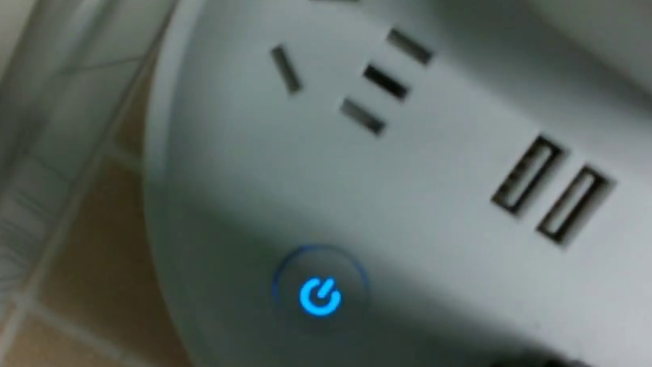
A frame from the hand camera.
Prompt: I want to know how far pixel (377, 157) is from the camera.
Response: Approximately 11.9 centimetres.

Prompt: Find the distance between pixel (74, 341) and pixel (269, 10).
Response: Roughly 8.6 centimetres.

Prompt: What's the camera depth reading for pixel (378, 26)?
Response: It's about 11.6 centimetres away.

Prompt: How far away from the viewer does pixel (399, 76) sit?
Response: The camera is 11.7 centimetres from pixel (399, 76).

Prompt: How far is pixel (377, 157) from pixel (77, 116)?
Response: 6.5 centimetres or so.

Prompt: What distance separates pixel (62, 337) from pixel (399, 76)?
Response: The distance is about 9.3 centimetres.

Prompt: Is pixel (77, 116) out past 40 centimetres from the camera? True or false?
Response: false

